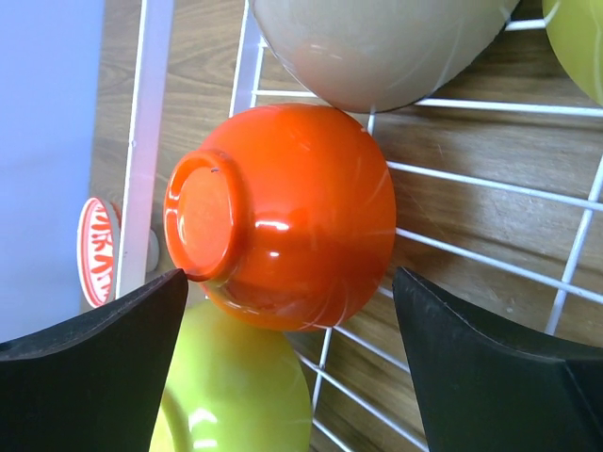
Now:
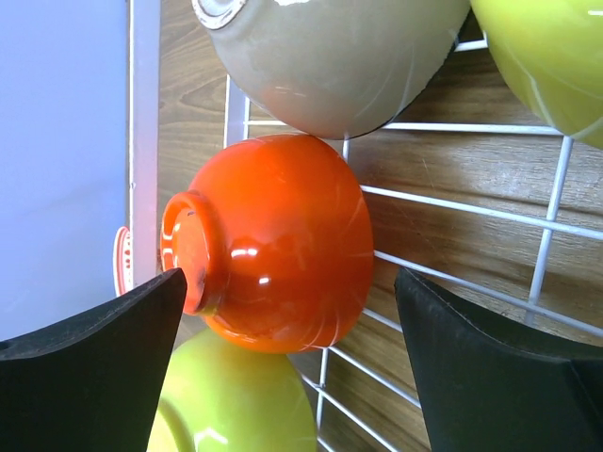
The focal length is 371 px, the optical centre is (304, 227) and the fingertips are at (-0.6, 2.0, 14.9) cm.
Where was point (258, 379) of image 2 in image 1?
[253, 357]
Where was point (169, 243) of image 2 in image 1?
[174, 203]
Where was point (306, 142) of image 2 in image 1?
[329, 113]
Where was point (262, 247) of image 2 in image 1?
[288, 215]
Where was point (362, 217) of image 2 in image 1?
[386, 193]
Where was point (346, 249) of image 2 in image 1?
[368, 224]
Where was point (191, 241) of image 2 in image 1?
[205, 203]
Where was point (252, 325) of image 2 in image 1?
[258, 298]
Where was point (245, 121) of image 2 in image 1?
[254, 90]
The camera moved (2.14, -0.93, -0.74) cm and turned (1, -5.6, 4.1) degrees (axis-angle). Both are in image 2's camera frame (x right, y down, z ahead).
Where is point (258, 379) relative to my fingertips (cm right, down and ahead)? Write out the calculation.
Match in image 1: (253, 357)
Lens distortion: small
Corrected for the turn = (253, 357) rotated by (-1, 5.6, -4.1) degrees = (299, 365)
Parallax in x = 299 − 258 = 41 px
Pixels from centre = 299 − 304 = -5 px
Depth = (focal length × move right − pixels from centre × move ahead) / parallax = (371 × 2.14 − (-5) × (-0.74)) / 41 = (793.94 − 3.7) / 41 = 790.24 / 41 = 19.3 cm
Right of the camera = (x − centre x) × depth / focal length = (258 − 304) × 19.3 / 371 = -2.4 cm
Down from the camera = (y − centre y) × depth / focal length = (379 − 227) × 19.3 / 371 = 7.9 cm
Offset = (right, down, depth) − fingertips = (-2.4, 7.9, 19.3) − (-0.6, 2.0, 14.9) = (-1.8, 5.9, 4.4) cm
Between the fingers? no
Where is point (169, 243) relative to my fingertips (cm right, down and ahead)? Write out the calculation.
Match in image 1: (174, 203)
Lens distortion: small
Corrected for the turn = (174, 203) rotated by (-1, 5.6, -4.1) degrees = (212, 218)
Parallax in x = 212 − 169 = 43 px
Pixels from centre = 212 − 304 = -92 px
Depth = (focal length × move right − pixels from centre × move ahead) / parallax = (371 × 2.14 − (-92) × (-0.74)) / 43 = (793.94 − 68.08) / 43 = 725.86 / 43 = 16.9 cm
Right of the camera = (x − centre x) × depth / focal length = (169 − 304) × 16.9 / 371 = -6.1 cm
Down from the camera = (y − centre y) × depth / focal length = (243 − 227) × 16.9 / 371 = 0.7 cm
Offset = (right, down, depth) − fingertips = (-6.1, 0.7, 16.9) − (-0.6, 2.0, 14.9) = (-5.5, -1.3, 2.0) cm
Between the fingers? no
